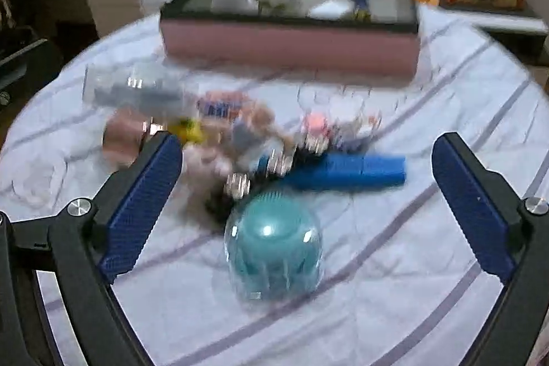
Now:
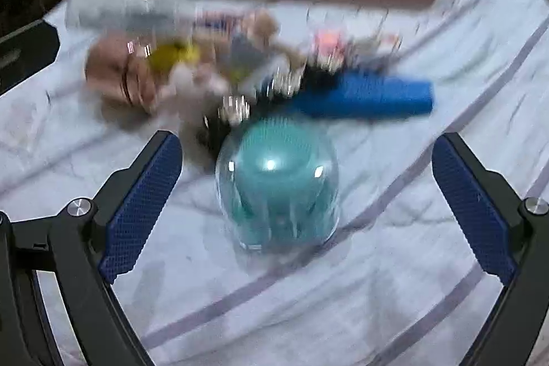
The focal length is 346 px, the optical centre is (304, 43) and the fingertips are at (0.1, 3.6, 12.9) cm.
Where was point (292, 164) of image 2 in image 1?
[285, 230]
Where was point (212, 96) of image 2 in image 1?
[218, 175]
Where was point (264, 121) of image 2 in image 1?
[262, 195]
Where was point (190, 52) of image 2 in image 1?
[195, 130]
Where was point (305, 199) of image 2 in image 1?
[296, 257]
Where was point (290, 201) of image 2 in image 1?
[284, 260]
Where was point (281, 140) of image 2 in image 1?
[276, 210]
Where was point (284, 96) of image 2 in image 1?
[278, 175]
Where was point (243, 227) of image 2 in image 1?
[246, 281]
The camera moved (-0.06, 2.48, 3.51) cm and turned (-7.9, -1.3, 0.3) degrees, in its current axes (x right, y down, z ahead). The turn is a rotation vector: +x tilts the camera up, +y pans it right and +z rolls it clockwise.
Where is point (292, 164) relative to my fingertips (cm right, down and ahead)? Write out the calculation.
Match in image 1: (285, 230)
Lens distortion: too large to triangulate
Depth ≈ 14.2 cm
Right of the camera ≈ -0.5 cm
Down from the camera ≈ 5.2 cm
Offset = (right, down, depth) - fingertips = (-0.5, 5.2, 14.2) - (0.1, 3.6, 12.9) = (-0.6, 1.6, 1.3) cm
Is that point where the fingertips would close? maybe
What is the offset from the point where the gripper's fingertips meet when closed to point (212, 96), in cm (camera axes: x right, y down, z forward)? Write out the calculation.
Match in image 1: (218, 175)
Lens distortion: too large to triangulate
Depth ≈ 16.6 cm
Right of the camera ≈ -4.6 cm
Down from the camera ≈ 2.6 cm
Offset = (right, down, depth) - fingertips = (-4.6, 2.6, 16.6) - (0.1, 3.6, 12.9) = (-4.7, -1.0, 3.7) cm
Is that point where the fingertips would close? no
